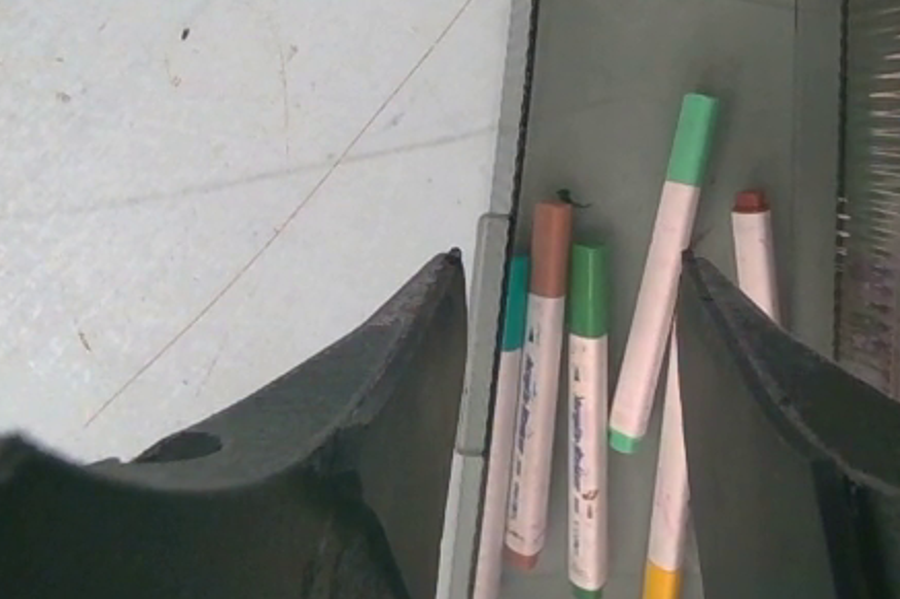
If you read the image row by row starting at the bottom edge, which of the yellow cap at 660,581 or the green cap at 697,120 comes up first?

The yellow cap

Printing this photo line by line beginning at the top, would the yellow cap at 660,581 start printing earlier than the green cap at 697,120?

No

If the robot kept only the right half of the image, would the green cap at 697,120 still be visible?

Yes

